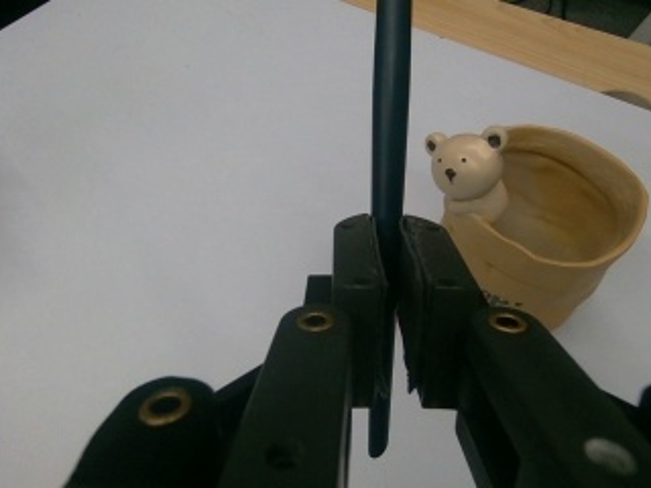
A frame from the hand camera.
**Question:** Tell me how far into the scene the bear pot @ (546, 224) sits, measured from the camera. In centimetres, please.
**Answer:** ~23 centimetres

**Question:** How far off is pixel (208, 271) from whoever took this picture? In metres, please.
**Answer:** ~0.28 metres

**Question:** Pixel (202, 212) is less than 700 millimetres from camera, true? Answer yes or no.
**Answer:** yes

